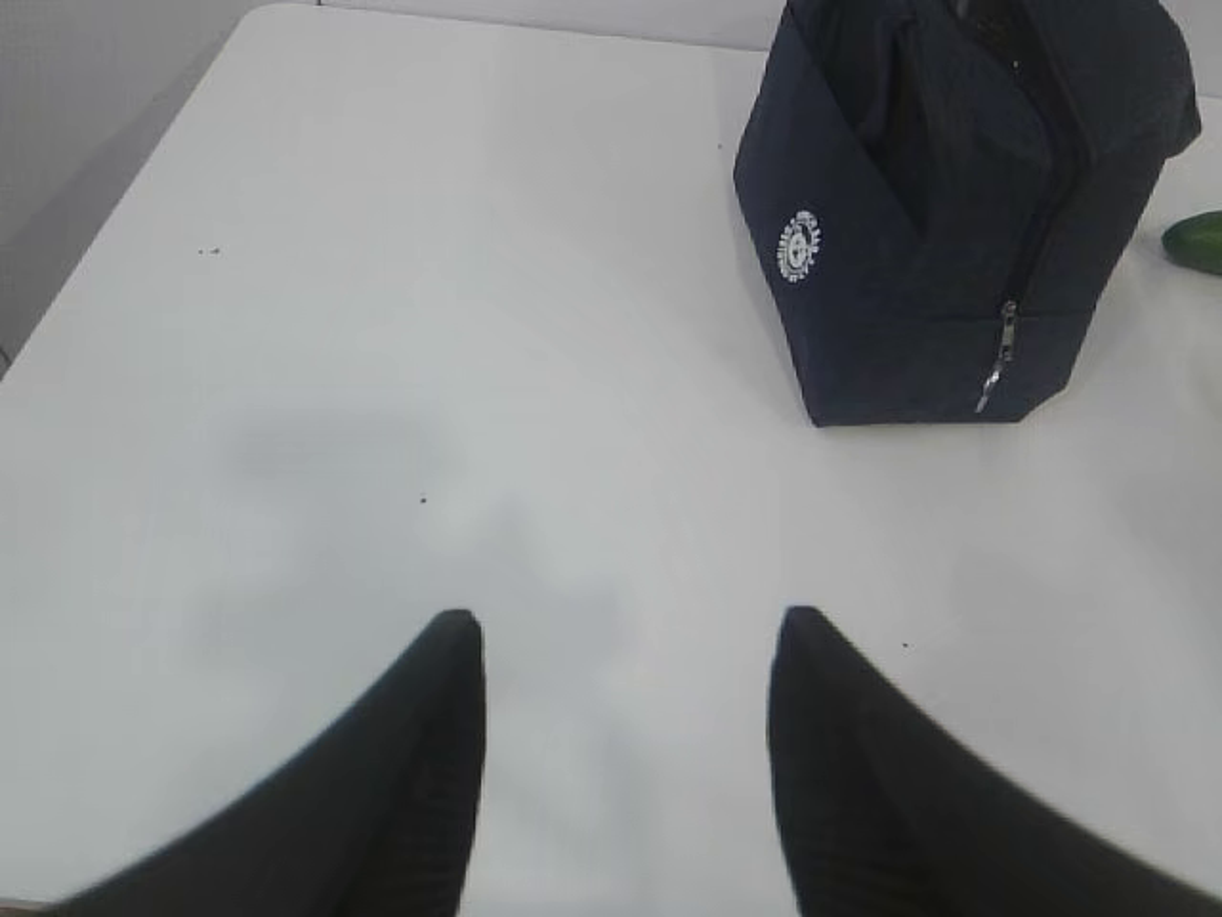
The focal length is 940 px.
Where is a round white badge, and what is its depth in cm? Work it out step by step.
Location: (804, 237)
Endpoints: (785, 278), (812, 214)
Size in the image = √((812 − 785)² + (278 − 214)²) = 69 px
True size ≈ 3.2 cm
Depth = focal length × true size ÷ size in the image = 940 × 3.2 ÷ 69 = 43.6 cm
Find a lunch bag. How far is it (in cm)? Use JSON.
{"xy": [948, 167], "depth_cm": 33.0}
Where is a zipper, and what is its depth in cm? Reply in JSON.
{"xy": [1020, 42], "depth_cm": 34.4}
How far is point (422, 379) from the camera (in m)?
0.428
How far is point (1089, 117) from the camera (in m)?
0.322
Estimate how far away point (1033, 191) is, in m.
0.328
